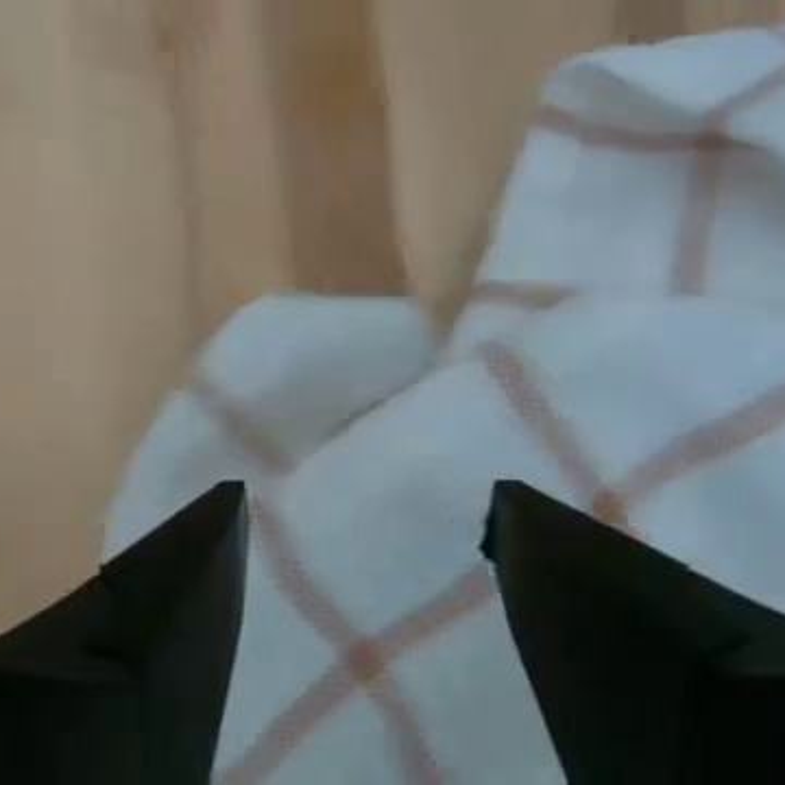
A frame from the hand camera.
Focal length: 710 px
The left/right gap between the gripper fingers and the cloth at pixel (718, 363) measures 8 cm to the right.
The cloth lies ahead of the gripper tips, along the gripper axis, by 5 cm.
